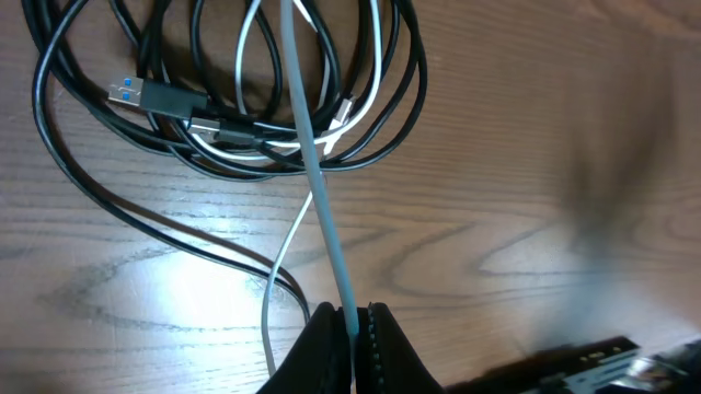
Input: how far behind the surface at (273,192), depth-wise, is the surface at (478,109), in mm? A rough figure will do.
Output: 40 mm
Input: Please determine whether the surface at (355,205) is closer to the camera than the surface at (217,136). (yes/no)
Output: No
Input: nearer the camera? the surface at (478,68) or the surface at (242,15)
Output: The surface at (242,15)
Input: Can you measure the surface at (273,192) to the surface at (478,109), in mm? A rough figure will do.
Output: 163 mm
Input: Tell me the distance from the viewpoint to the surface at (50,46). (in mm) A rough figure will do.
Output: 155 mm
Input: I'd like to know the distance between the surface at (355,205) and the surface at (242,15). (in mm) A rough figure will do.
Output: 136 mm
